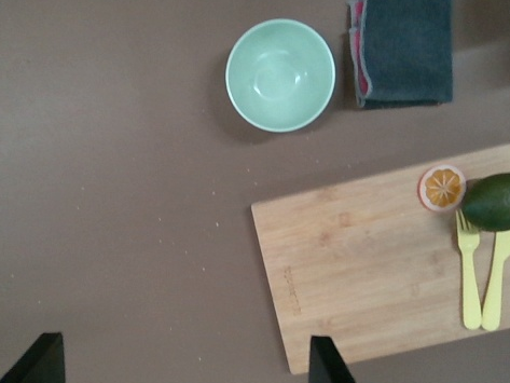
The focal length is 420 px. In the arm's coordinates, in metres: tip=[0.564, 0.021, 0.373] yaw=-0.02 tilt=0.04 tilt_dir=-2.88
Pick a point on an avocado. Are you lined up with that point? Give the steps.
Avocado: pixel (507, 200)
Where the gripper would land: (219, 202)
Offset right in the picture ≈ 0.317 m
Offset up in the picture ≈ 0.011 m
Picture right, in the arm's axes = (cos(yaw), sin(yaw)) = (cos(-0.02), sin(-0.02)) = (1.000, -0.020)
Picture up, in the arm's axes = (-sin(yaw), cos(yaw)) = (0.020, 1.000)
Move = offset right × picture right + offset up × picture up = 0.317 × (1.000, -0.020) + 0.011 × (0.020, 1.000) = (0.317, 0.005) m
New position = tip + move = (0.564, 0.021) + (0.317, 0.005) = (0.881, 0.026) m
Distance to move = √(0.317² + 0.005²) = 0.317 m
Lined up (within 0.02 m)? 0.317 ≥ 0.02, so no
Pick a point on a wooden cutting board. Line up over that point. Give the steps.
Wooden cutting board: pixel (362, 262)
Where the gripper would land: (219, 202)
Offset right in the picture ≈ 0.182 m
Offset up in the picture ≈ -0.077 m
Picture right, in the arm's axes = (cos(yaw), sin(yaw)) = (cos(-0.02), sin(-0.02)) = (1.000, -0.020)
Picture up, in the arm's axes = (-sin(yaw), cos(yaw)) = (0.020, 1.000)
Move = offset right × picture right + offset up × picture up = 0.182 × (1.000, -0.020) + (-0.077) × (0.020, 1.000) = (0.180, -0.081) m
New position = tip + move = (0.564, 0.021) + (0.180, -0.081) = (0.744, -0.060) m
Distance to move = √(0.180² + (-0.081)²) = 0.197 m
Already lined up (within 0.02 m)? 0.197 ≥ 0.02, so no
